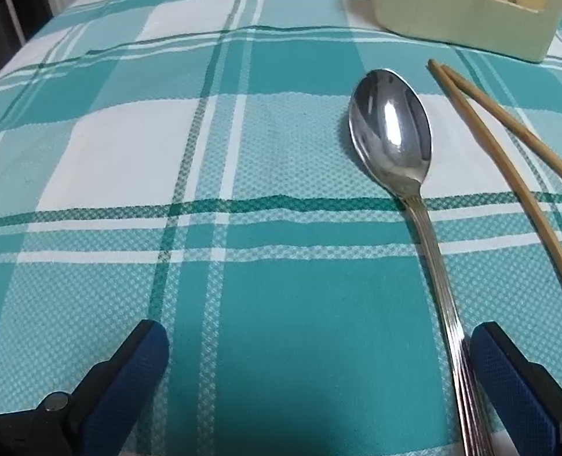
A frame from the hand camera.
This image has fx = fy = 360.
Q: Where in the image do you see the teal plaid tablecloth, and how far from the camera (in mm)?
A: (148, 164), 161 millimetres
Q: Checking: how far is the steel spoon at (394, 141) from my camera right now? In mm, please. Digits only.
A: 143
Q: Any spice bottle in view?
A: Nope
Q: Which is nearer to the camera, would you say: point (553, 66) or point (346, 341)?
A: point (346, 341)
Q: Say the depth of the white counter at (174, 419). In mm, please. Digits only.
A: Not found
